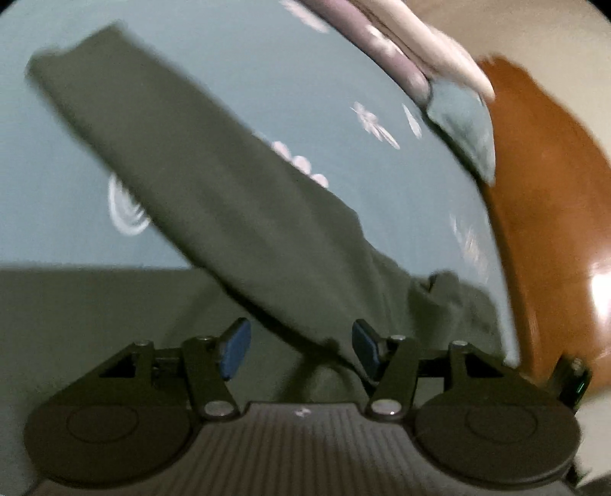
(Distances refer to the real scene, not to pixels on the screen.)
the point at (516, 105) ↔ the point at (233, 231) distance	145.8 cm
the point at (372, 275) distance to camera	23.2 cm
the point at (127, 262) observed depth	13.6 cm
the point at (417, 25) distance to camera	60.8 cm
the point at (233, 231) distance from lens	17.3 cm
nearer the camera, the point at (240, 136) or the point at (309, 103)	the point at (240, 136)
camera-to-point at (516, 105) distance	90.4 cm
